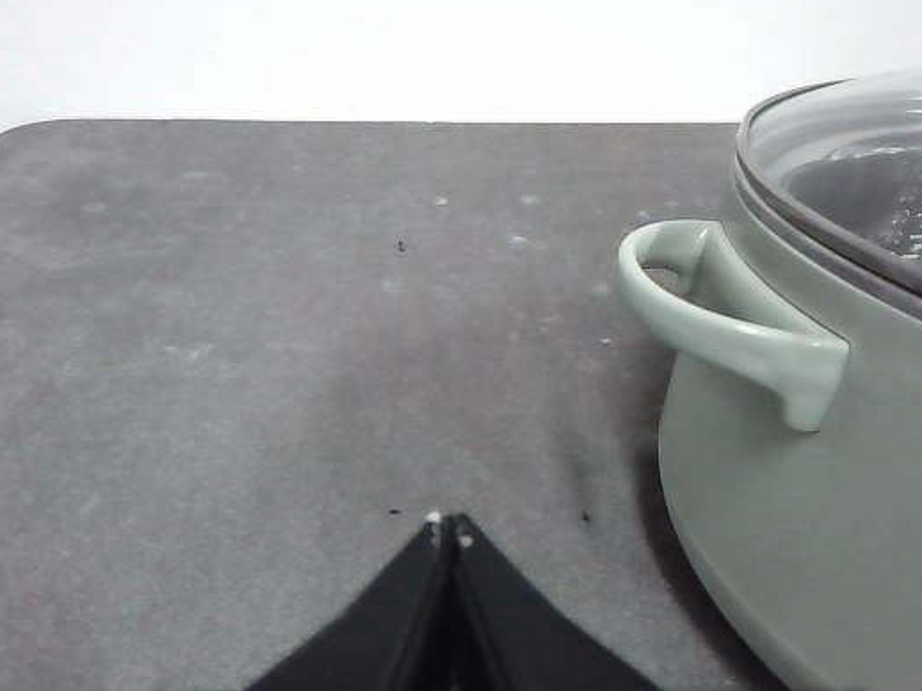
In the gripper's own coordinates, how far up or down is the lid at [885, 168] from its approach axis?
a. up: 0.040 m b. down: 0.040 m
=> a
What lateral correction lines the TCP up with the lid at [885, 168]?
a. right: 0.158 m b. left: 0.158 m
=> a
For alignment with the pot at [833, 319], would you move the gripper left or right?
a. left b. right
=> b
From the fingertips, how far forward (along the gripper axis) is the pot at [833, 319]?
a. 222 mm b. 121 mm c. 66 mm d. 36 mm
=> c
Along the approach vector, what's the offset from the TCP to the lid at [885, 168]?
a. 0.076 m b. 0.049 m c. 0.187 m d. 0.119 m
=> c
